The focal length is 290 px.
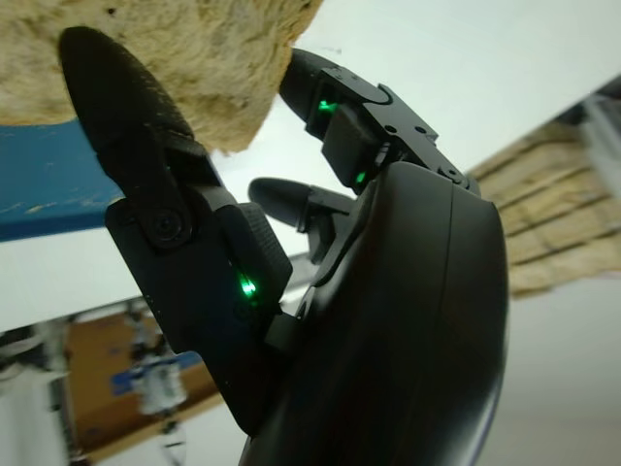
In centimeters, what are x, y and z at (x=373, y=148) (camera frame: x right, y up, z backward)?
(2.3, 2.7, -9.6)

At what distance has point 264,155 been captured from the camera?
0.220m

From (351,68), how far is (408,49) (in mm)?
35

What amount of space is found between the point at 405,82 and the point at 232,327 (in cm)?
19.7

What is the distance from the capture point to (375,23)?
141 millimetres

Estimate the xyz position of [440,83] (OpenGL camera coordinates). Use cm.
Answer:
(10.1, 10.7, -21.4)

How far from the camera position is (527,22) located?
184 millimetres

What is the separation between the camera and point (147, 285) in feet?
0.210

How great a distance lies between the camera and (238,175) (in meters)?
0.232

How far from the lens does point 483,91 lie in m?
0.252

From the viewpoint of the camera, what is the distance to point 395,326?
54 millimetres

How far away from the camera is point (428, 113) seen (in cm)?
25.0

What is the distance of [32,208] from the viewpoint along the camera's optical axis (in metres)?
0.173

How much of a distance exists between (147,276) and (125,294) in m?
0.436

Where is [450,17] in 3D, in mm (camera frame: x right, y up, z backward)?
(80, 114, -155)

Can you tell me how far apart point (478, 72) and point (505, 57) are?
1.9 centimetres
